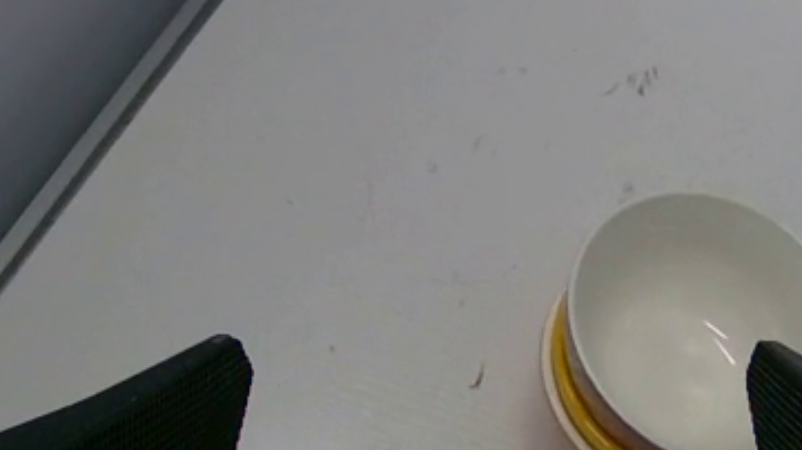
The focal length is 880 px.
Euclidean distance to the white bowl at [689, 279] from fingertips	9.2 in
